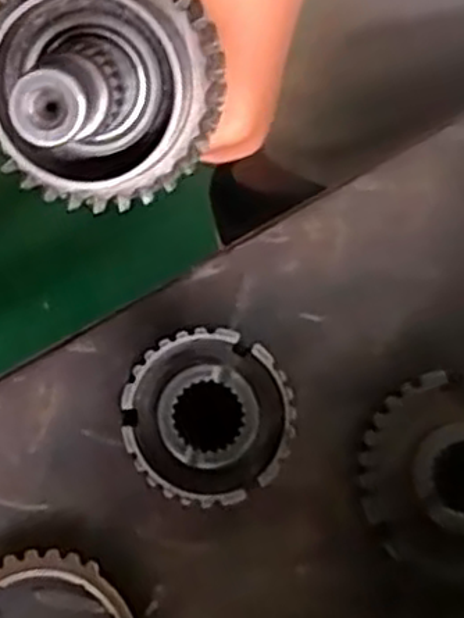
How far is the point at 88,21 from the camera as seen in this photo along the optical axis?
9.02 inches

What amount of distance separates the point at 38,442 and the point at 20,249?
73.0cm

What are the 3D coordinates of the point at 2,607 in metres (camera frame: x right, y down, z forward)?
(-0.077, 0.099, 0.313)

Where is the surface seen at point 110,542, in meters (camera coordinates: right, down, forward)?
(-0.042, 0.078, 0.320)

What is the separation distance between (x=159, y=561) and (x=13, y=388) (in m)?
0.077

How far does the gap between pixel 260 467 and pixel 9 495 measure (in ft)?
0.283

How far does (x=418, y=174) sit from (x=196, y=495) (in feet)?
0.465

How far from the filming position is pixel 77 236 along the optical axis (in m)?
1.015

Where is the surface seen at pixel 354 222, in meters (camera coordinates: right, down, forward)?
(0.045, -0.032, 0.344)

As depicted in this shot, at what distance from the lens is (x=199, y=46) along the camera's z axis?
22.9 cm

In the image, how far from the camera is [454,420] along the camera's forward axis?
0.316 metres

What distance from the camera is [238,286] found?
33.4 cm

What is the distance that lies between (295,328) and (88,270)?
70.4cm

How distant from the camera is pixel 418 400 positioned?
1.038 feet

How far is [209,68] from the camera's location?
23.3 centimetres

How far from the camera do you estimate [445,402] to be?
319 mm

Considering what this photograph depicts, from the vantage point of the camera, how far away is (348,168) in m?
0.655

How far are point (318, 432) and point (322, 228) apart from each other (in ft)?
0.241
